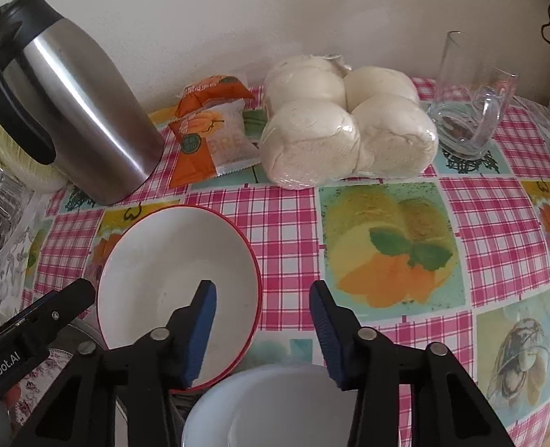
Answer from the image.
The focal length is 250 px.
Question: What's the camera's distance to the red-rimmed white bowl near (x=171, y=268), in mm? A rough figure will do.
Answer: 186mm.

Question: Find the orange snack packet. Give the pixel, then the depth in mm.
Answer: (x=212, y=133), 213mm

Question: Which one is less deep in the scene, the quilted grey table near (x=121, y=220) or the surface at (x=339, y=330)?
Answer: Not in the image.

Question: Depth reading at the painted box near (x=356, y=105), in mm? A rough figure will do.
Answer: No painted box in view.

Question: Point to a plain pale bowl, then give the depth in mm.
Answer: (x=278, y=424), 115mm

Question: Where in the image can you see a checked tablecloth?
Answer: (x=384, y=228)

